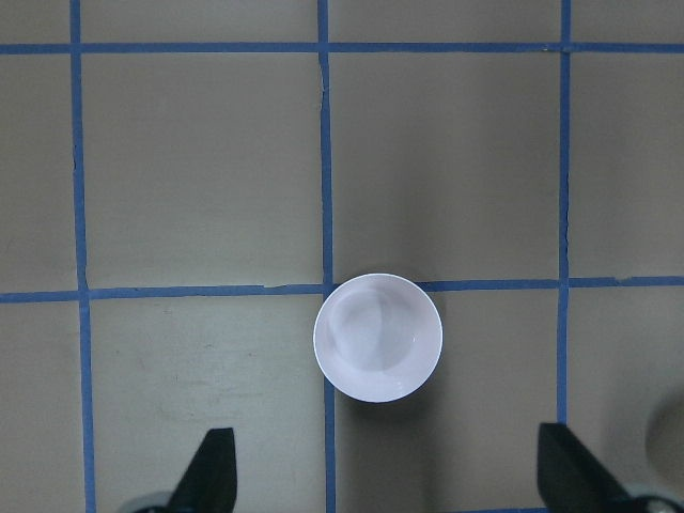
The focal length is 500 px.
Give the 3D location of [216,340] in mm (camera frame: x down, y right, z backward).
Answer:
(81, -128, -492)

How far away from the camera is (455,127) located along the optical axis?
1.625 feet

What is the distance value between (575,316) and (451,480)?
210 mm

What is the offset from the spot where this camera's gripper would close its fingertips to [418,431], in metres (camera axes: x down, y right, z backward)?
(0.118, 0.062, -0.344)

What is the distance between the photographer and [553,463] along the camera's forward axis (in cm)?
13.6

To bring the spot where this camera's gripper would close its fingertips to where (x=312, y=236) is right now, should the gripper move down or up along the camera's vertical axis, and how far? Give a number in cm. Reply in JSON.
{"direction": "up", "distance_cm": 7.9}

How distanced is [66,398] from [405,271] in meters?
0.36

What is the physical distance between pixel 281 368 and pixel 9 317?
0.27 meters

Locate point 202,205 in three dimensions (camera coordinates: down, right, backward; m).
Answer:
(-0.052, -0.140, -0.487)

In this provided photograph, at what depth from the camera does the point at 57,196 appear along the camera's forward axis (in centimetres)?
48.1

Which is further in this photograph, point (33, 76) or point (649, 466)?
point (649, 466)

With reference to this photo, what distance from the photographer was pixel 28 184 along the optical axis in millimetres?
479

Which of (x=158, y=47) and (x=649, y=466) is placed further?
(x=649, y=466)

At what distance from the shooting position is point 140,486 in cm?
49.4

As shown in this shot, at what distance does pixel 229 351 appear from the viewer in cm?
49.3

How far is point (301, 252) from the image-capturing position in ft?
1.62

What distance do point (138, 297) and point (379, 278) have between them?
0.24 metres

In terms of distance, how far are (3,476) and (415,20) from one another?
0.61 metres

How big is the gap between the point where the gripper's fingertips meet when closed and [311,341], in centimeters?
34.0

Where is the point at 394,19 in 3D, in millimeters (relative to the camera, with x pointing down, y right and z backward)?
(-236, 49, -489)

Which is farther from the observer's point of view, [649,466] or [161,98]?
[649,466]

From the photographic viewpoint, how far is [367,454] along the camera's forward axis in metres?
0.50

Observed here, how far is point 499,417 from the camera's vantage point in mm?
507

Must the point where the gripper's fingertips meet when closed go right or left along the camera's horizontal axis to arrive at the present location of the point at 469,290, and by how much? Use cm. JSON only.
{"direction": "right", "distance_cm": 11.4}

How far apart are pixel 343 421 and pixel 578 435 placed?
0.800ft
